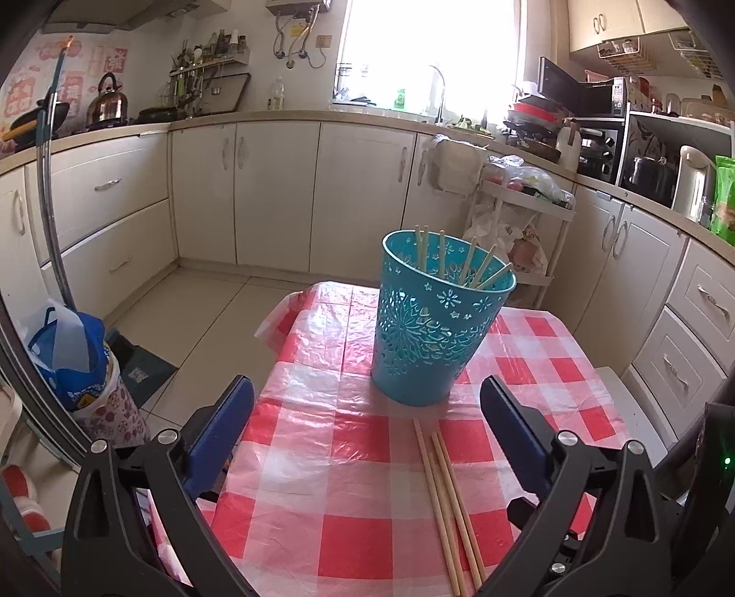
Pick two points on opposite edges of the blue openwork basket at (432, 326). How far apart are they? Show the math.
Physical size ~ 19.0 cm
Edge pixels: (375, 383), (463, 240)
Size in pixels = sqrt((463 - 375)**2 + (383 - 240)**2) = 168 px
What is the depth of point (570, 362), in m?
0.377
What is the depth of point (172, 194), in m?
1.070
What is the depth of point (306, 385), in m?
0.295
